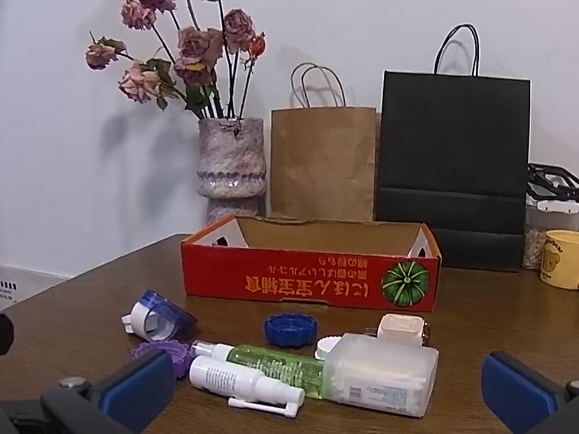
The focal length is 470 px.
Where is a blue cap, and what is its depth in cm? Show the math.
Location: (289, 331)
Edge pixels: (263, 330), (317, 330)
Span in pixels = 317 − 263 = 54 px
Actual span ≈ 5.4 cm
Distance from the camera = focal length × actual span / span in pixels = 470 × 5.4 / 54 = 47.0 cm
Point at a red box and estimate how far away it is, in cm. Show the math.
Location: (310, 277)
Edge pixels: (180, 254), (439, 269)
Span in pixels = √((439 − 180)² + (269 − 254)²) = 259 px
Actual span ≈ 32.6 cm
Distance from the camera = focal length × actual span / span in pixels = 470 × 32.6 / 259 = 59.2 cm
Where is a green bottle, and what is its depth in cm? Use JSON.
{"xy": [275, 362], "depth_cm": 37.6}
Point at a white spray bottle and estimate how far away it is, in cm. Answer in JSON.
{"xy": [234, 378], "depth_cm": 35.5}
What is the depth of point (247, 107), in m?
0.923
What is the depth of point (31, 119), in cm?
105.1
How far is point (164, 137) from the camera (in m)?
0.977
